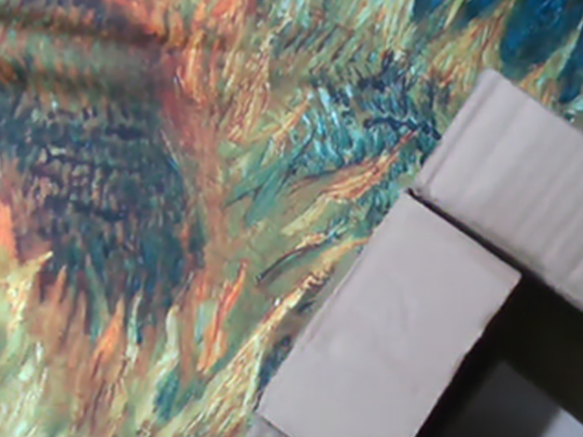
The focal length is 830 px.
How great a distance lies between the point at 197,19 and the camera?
47.9 centimetres

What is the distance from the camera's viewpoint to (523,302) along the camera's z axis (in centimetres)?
43.9

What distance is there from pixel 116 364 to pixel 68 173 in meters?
0.111

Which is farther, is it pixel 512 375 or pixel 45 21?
pixel 45 21

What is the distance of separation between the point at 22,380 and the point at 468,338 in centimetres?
28.5

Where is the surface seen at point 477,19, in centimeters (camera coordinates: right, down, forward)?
(10.3, -11.1, 45.6)

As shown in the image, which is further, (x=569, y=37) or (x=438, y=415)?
(x=569, y=37)

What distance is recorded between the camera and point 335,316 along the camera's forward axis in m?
0.320

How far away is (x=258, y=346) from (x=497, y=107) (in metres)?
0.226

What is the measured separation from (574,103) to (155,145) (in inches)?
9.25

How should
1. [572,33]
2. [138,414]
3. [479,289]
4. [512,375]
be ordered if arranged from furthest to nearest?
[138,414], [572,33], [512,375], [479,289]

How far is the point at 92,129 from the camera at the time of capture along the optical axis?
19.18 inches

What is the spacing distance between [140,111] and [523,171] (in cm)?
25.4

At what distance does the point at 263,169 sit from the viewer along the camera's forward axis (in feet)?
1.547

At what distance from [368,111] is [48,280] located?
202mm

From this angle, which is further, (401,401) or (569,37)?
(569,37)

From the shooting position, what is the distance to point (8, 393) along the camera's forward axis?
1.606 feet

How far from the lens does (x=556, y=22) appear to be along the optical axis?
0.449m

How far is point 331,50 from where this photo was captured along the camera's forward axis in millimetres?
465

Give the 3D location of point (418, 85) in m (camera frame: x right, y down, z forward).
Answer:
(0.071, -0.075, 0.460)

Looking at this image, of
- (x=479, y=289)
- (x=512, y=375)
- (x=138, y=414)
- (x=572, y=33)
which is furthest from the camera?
(x=138, y=414)

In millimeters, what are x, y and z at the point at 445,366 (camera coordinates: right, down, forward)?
(58, 56, 307)

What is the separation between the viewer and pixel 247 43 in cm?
47.2
